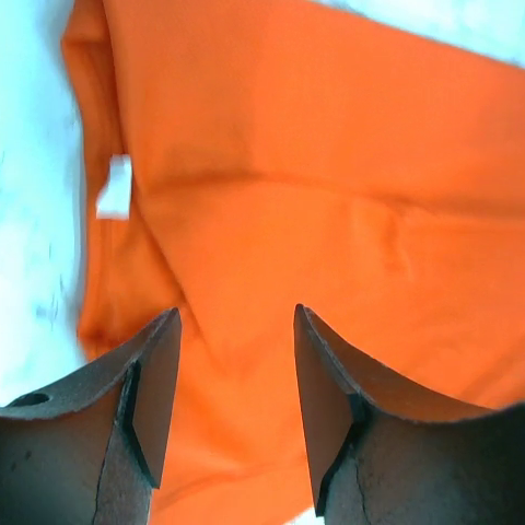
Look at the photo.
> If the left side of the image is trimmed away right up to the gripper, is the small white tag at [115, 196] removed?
Yes.
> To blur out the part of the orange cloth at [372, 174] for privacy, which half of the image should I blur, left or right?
Right.
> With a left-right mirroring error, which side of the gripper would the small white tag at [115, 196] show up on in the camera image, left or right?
Right.
